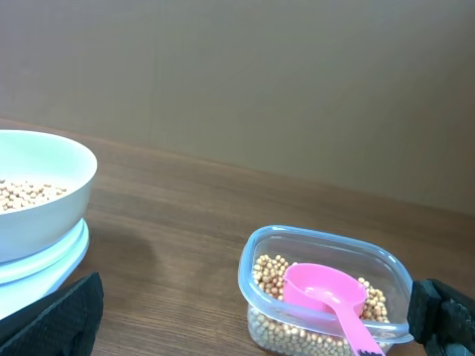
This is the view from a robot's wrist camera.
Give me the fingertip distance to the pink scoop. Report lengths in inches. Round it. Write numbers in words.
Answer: ten inches
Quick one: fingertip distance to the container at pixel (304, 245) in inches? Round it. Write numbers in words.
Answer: ten inches
